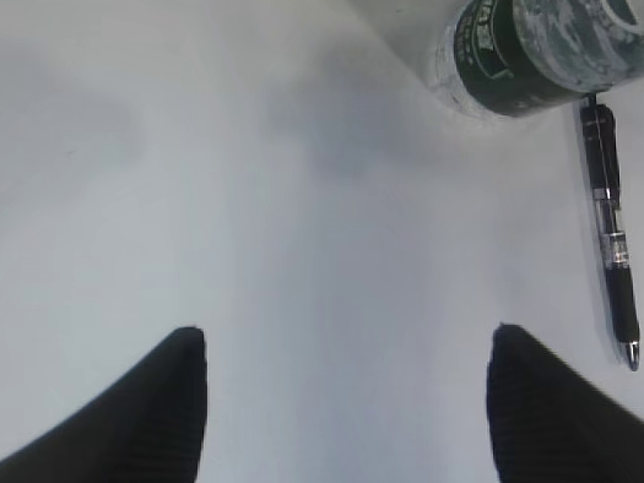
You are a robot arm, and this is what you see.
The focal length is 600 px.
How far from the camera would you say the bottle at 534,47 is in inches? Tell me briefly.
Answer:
The camera sees the bottle at 534,47 at a depth of 8.2 inches.
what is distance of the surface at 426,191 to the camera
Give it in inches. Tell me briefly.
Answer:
The camera sees the surface at 426,191 at a depth of 11.5 inches.
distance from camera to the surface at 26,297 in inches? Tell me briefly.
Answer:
In camera coordinates, the surface at 26,297 has a depth of 10.2 inches.
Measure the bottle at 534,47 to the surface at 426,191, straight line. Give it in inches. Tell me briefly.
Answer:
Between the bottle at 534,47 and the surface at 426,191, the distance is 3.8 inches.
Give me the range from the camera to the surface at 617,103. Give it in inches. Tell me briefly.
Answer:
The estimated depth of the surface at 617,103 from the camera is 12.2 inches.
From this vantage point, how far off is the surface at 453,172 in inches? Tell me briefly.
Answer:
From where the picture was taken, the surface at 453,172 is about 11.6 inches away.
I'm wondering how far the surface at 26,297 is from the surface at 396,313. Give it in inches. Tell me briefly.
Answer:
The surface at 396,313 and the surface at 26,297 are 6.4 inches apart.
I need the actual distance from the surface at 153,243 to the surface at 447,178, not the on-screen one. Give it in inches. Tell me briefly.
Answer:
The surface at 153,243 and the surface at 447,178 are 5.6 inches apart.
